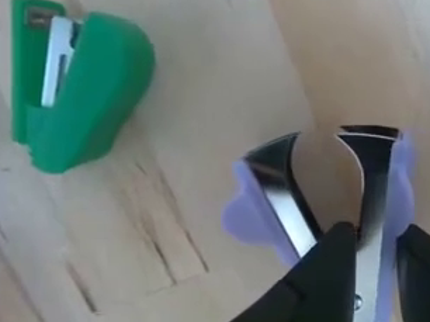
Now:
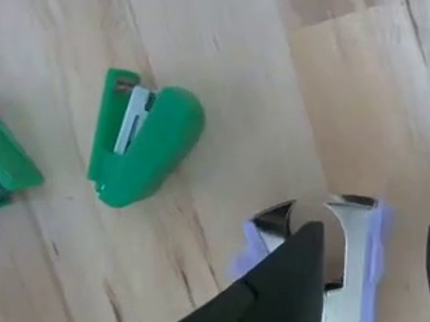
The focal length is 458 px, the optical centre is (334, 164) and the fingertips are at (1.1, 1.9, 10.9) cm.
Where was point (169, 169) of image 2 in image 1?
[120, 120]
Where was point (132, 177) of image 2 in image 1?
[68, 134]
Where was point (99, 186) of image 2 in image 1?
[30, 149]
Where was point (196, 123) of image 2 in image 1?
[143, 59]
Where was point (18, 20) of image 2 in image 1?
out of view
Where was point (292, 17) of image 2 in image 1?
out of view
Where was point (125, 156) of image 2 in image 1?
[55, 109]
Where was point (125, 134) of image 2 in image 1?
[52, 81]
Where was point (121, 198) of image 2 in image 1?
[59, 162]
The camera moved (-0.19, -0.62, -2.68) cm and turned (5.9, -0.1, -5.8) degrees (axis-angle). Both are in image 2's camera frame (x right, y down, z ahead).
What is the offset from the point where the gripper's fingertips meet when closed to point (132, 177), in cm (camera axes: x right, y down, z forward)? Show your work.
Same point in image 1: (68, 134)
Lens distortion: small
Corrected for the turn = (68, 134) rotated by (-5.9, 0.1, 5.8) degrees = (72, 155)
Disparity in x = 72 - 132 = -60 px
Pixels from centre = 72 - 334 = -262 px
Depth = (focal length × move right - pixels from centre × move ahead) / disparity = (458 × (-0.19) - (-262) × (-2.68)) / (-60) = (-87.02 - 702.16) / (-60) = -789.18 / (-60) = 13.2 cm
Right of the camera = (x - centre x) × depth / focal length = (132 - 334) × 13.2 / 458 = -5.8 cm
Down from the camera = (y - centre y) × depth / focal length = (177 - 164) × 13.2 / 458 = 0.4 cm
Offset = (right, down, depth) - fingertips = (-5.8, 0.4, 13.2) - (1.1, 1.9, 10.9) = (-6.9, -1.5, 2.3) cm
Between the fingers? no
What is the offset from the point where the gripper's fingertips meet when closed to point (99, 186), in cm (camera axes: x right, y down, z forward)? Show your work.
Same point in image 1: (30, 149)
Lens distortion: small
Corrected for the turn = (30, 149) rotated by (-5.9, 0.1, 5.8) degrees = (32, 166)
Disparity in x = 32 - 99 = -67 px
Pixels from centre = 32 - 334 = -302 px
Depth = (focal length × move right - pixels from centre × move ahead) / disparity = (458 × (-0.19) - (-302) × (-2.68)) / (-67) = (-87.02 - 809.36) / (-67) = -896.38 / (-67) = 13.4 cm
Right of the camera = (x - centre x) × depth / focal length = (99 - 334) × 13.4 / 458 = -6.9 cm
Down from the camera = (y - centre y) × depth / focal length = (186 - 164) × 13.4 / 458 = 0.6 cm
Offset = (right, down, depth) - fingertips = (-6.9, 0.6, 13.4) - (1.1, 1.9, 10.9) = (-8.0, -1.3, 2.5) cm
Between the fingers? no
